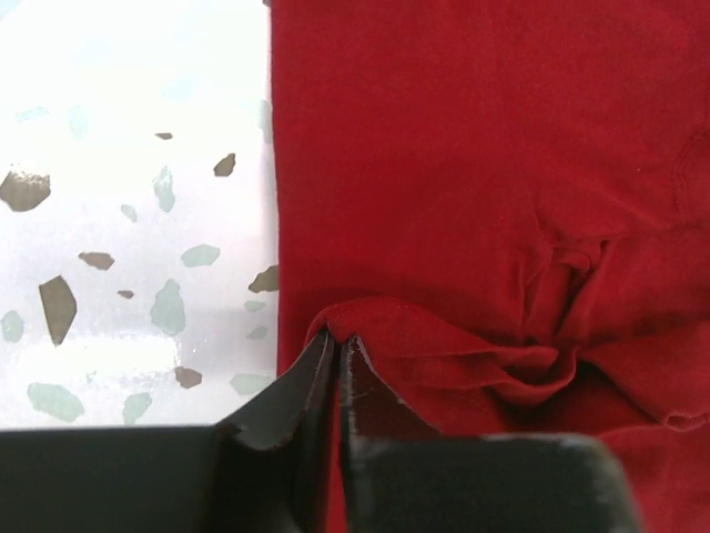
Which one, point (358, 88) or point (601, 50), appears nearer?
point (358, 88)

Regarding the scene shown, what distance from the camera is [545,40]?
0.583 feet

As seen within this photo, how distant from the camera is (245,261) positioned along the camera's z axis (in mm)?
171

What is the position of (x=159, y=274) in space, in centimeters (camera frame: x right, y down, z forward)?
(-7.7, 0.2, 16.4)

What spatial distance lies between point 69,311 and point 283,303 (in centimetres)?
7.8

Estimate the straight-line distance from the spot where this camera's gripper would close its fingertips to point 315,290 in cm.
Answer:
3.0

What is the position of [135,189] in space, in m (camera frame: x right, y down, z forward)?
(-0.083, -0.029, 0.157)

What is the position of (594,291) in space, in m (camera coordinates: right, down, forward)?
(0.106, 0.010, 0.197)

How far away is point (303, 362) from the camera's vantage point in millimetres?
111

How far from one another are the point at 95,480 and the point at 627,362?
0.688ft

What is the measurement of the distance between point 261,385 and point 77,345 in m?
0.071

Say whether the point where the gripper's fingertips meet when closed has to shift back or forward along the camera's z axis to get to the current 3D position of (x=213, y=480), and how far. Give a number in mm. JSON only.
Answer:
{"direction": "back", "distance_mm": 116}

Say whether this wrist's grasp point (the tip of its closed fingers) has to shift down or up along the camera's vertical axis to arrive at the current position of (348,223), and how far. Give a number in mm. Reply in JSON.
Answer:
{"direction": "up", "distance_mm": 42}

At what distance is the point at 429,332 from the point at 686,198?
0.146 meters

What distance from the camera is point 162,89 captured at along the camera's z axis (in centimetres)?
15.3

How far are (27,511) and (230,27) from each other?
165mm

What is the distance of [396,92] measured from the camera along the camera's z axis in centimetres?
16.6

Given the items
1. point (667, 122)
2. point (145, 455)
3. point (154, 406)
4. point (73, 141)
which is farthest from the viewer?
point (667, 122)

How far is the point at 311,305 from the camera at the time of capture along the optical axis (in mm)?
172

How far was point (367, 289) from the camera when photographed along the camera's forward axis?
0.574 feet

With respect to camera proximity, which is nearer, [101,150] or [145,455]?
[145,455]

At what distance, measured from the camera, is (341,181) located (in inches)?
6.55

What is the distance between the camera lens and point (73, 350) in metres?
0.161

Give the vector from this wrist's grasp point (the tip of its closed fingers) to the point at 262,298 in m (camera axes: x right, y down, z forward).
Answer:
(-0.032, -0.013, 0.027)

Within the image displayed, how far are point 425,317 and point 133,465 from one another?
13.7 cm

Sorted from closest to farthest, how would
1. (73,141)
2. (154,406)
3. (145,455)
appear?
(145,455)
(73,141)
(154,406)
